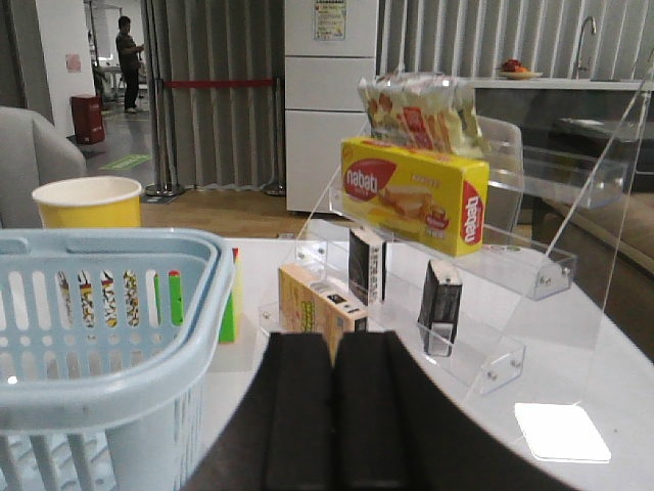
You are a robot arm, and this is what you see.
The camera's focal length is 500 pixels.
- How far apart, point to point, are the tan box at (317,303) and the nabati box at (415,194)? [cm]
- 15.9 cm
- Check: the spot at pixel (389,405) nearer than 20 cm to camera? (Y/N)
- Y
- Does the nabati box at (415,194) or the spot at pixel (81,400) sit farther from the camera?
- The nabati box at (415,194)
- how far away is the tan box at (317,303) from the camera in this shot
[cm]
- 55.6 cm
